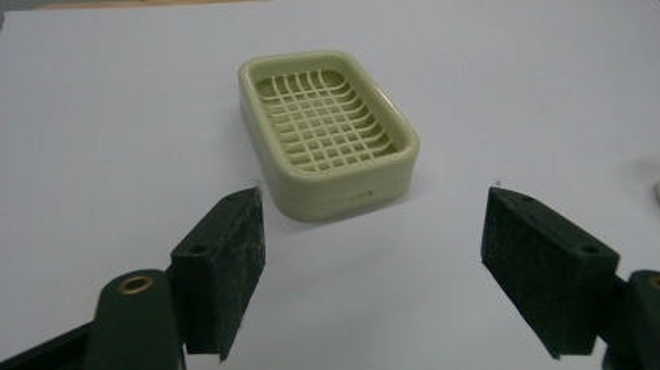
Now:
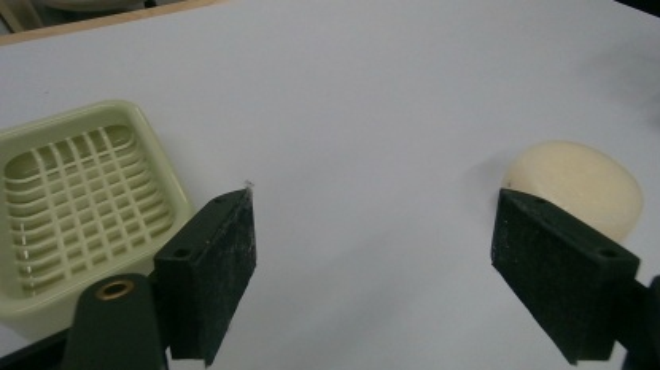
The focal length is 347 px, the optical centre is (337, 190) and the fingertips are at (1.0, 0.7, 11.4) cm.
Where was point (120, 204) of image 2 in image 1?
[344, 127]
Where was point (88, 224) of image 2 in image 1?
[324, 137]
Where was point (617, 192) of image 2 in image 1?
out of view
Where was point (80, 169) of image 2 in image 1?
[307, 98]
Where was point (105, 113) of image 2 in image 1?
[327, 59]
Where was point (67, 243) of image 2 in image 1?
[310, 148]
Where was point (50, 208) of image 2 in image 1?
[291, 121]
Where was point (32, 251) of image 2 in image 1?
[287, 147]
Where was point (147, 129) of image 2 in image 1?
[366, 75]
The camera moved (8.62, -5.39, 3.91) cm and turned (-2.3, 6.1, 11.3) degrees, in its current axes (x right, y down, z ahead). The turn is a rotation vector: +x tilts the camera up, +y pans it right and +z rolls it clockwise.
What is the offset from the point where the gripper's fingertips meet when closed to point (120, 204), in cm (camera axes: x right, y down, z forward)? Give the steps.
In image 1: (344, 127)
Lens distortion: small
Without the rotation = (344, 127) rotated by (2.3, -6.1, -11.3) degrees = (293, 116)
Shift in x = 293 − 120 = 173 px
Pixels from centre = 293 − 337 = -44 px
Depth = (focal length × move right − pixels from centre × move ahead) ÷ shift = (347 × 8.62 − (-44) × 3.91) ÷ 173 = (2991.14 − (-172.04)) ÷ 173 = 3163.18 ÷ 173 = 18.3 cm
Right of the camera ≈ -11.6 cm
Down from the camera ≈ 0.7 cm
From the fingertips = (right, down, depth) − fingertips = (-11.6, 0.7, 18.3) − (1.0, 0.7, 11.4) = (-12.6, 0.0, 6.9) cm
Between the fingers? no
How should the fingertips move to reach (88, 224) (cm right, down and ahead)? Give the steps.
In image 1: (324, 137)
Lens distortion: small
Without the rotation = (324, 137) rotated by (2.3, -6.1, -11.3) degrees = (275, 129)
Shift in x = 275 − 88 = 187 px
Pixels from centre = 275 − 337 = -62 px
Depth = (focal length × move right − pixels from centre × move ahead) ÷ shift = (347 × 8.62 − (-62) × 3.91) ÷ 187 = (2991.14 − (-242.42)) ÷ 187 = 3233.56 ÷ 187 = 17.3 cm
Right of the camera ≈ -12.6 cm
Down from the camera ≈ 1.7 cm
From the fingertips = (right, down, depth) − fingertips = (-12.6, 1.7, 17.3) − (1.0, 0.7, 11.4) = (-13.6, 1.0, 5.9) cm
Between the fingers? no
